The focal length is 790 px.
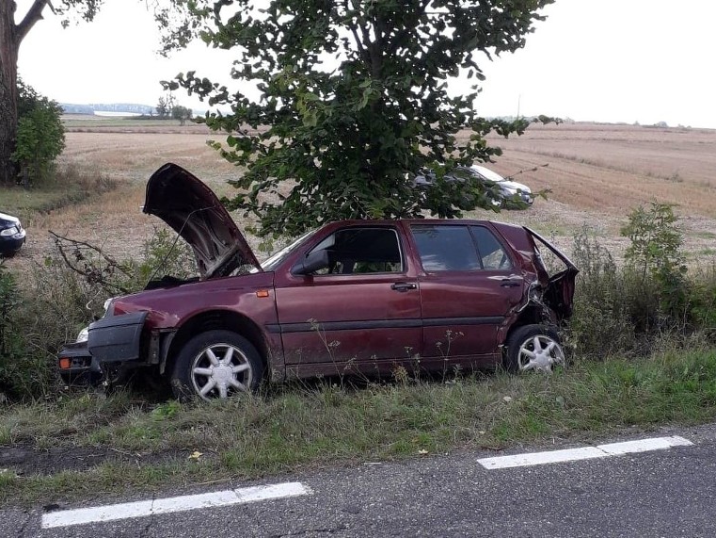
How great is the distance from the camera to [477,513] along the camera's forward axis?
4.03 m

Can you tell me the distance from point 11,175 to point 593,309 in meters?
23.5

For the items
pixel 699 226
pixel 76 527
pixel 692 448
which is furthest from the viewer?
pixel 699 226

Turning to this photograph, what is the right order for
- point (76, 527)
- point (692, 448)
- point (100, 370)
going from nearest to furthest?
point (76, 527), point (692, 448), point (100, 370)

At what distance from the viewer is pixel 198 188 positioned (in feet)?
21.2

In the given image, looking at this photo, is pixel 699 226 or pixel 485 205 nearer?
pixel 485 205

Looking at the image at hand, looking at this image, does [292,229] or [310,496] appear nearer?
[310,496]

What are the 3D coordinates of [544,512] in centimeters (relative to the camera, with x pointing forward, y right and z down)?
(405, 96, 125)

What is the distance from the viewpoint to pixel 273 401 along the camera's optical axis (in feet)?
19.1

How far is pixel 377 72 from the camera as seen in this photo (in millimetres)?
7627

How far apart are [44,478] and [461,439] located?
2.56 meters

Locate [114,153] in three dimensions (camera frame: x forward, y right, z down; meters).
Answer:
(43.34, -13.40, -6.37)

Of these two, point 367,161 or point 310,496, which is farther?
point 367,161

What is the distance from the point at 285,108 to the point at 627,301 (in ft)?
15.1

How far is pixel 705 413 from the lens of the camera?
5646 millimetres

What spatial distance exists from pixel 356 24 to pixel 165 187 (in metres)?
2.47

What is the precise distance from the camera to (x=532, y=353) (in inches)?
278

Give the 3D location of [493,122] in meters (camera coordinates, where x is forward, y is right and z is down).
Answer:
(8.14, 1.41, -1.52)

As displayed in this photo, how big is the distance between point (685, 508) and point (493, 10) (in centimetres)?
504

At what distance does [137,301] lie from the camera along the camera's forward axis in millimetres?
6325

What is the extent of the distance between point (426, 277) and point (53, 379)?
11.8 ft

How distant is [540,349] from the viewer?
23.3 feet

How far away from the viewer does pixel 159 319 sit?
6245 mm
